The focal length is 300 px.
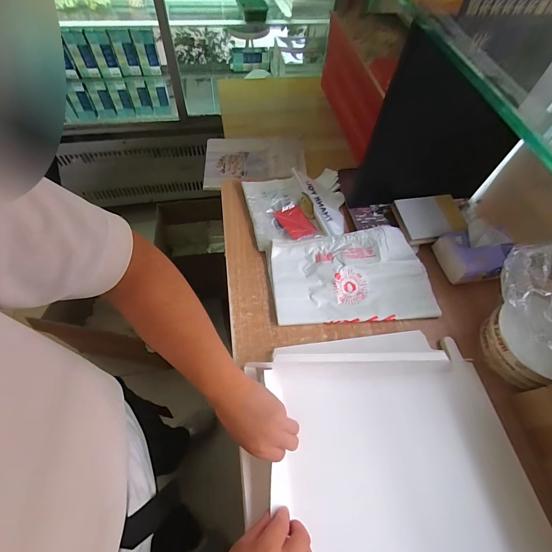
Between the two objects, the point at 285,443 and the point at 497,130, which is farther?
the point at 497,130

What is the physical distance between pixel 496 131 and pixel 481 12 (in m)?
0.21

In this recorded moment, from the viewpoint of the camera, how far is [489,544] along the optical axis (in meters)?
0.39

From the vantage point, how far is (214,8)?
1.00 m

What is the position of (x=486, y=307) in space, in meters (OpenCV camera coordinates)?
(0.399, 0.059, 0.568)

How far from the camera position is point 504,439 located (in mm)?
451

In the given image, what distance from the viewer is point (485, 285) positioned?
57.7cm

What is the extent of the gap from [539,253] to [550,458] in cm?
28.9

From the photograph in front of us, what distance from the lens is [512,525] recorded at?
0.40 meters

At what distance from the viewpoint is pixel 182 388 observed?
1143 mm

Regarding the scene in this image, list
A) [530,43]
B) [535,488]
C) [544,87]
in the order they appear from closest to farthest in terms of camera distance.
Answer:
1. [535,488]
2. [530,43]
3. [544,87]

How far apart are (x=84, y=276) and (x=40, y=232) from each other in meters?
0.05

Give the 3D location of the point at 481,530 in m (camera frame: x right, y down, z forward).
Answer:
(0.276, 0.342, 0.401)

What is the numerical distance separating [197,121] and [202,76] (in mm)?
388

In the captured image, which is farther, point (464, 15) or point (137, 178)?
point (137, 178)

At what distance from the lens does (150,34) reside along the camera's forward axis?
1164mm

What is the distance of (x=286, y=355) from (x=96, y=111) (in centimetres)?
159.1

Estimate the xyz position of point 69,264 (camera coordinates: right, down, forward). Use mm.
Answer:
(-161, -9, 234)

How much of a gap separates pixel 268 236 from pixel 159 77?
3.915 ft

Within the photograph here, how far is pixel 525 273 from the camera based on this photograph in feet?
1.39

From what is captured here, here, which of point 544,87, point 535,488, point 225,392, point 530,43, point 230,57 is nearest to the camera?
point 225,392

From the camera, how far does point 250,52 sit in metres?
1.33

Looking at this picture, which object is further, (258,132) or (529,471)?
(258,132)
